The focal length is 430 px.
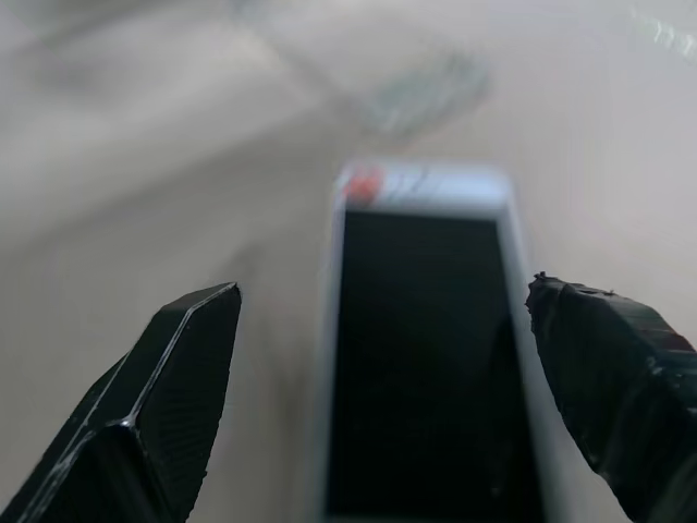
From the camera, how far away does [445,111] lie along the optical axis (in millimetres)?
157

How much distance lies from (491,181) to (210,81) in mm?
112

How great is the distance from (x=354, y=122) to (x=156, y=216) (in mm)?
75

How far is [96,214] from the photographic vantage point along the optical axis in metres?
0.131

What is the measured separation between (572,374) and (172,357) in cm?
7.1

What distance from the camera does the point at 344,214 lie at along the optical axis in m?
0.129

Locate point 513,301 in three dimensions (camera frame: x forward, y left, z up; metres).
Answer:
(0.110, -0.044, -0.010)

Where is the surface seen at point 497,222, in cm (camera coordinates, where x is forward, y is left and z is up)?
(12.8, -4.6, 1.2)

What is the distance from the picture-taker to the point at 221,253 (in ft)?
0.399

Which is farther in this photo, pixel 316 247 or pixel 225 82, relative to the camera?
pixel 225 82

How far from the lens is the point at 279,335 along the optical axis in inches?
4.15

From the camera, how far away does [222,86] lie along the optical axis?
0.165 metres

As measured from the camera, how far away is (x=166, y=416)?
0.205 ft

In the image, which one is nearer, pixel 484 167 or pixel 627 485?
pixel 627 485

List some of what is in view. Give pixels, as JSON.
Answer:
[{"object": "dark screen", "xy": [429, 360]}]

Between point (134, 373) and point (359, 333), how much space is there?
0.052m

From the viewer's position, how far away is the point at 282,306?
0.110 meters
